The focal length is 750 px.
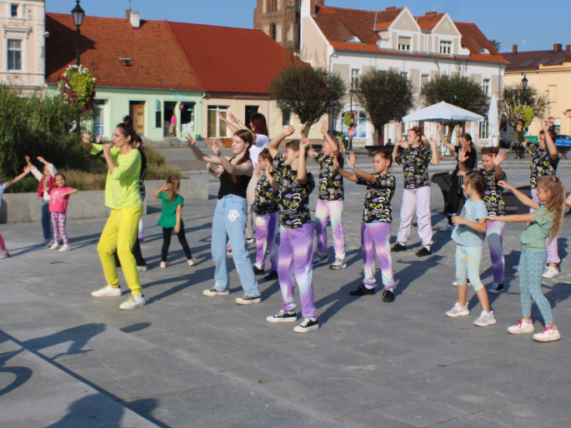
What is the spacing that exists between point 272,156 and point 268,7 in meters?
72.0

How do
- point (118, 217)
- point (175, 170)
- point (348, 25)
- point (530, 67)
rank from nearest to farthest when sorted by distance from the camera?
point (118, 217) → point (175, 170) → point (348, 25) → point (530, 67)

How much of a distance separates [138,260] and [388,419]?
575cm

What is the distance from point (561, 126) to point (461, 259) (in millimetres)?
69254

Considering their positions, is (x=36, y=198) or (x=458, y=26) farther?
(x=458, y=26)

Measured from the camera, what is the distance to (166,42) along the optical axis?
4979cm

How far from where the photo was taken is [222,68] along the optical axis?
165 ft

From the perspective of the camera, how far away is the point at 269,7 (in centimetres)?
7738

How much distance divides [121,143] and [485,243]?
6848mm

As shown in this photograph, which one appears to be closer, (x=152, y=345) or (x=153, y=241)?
(x=152, y=345)

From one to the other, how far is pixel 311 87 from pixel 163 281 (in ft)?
126

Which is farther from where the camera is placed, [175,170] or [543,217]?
[175,170]

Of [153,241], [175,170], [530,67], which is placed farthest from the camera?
[530,67]

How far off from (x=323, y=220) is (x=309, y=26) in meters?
47.0

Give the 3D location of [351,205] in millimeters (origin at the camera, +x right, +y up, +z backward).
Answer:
(1501, 203, -17290)

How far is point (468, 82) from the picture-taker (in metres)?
53.8

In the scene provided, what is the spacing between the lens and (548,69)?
7167cm

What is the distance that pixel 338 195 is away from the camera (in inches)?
380

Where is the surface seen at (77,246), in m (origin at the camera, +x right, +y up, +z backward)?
(-3.25, -0.50, -11.68)

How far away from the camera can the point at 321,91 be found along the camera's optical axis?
4668cm

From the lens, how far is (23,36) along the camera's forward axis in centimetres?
4327

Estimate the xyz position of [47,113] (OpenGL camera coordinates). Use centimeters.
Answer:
(-592, 249, -1839)

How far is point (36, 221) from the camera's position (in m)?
14.4
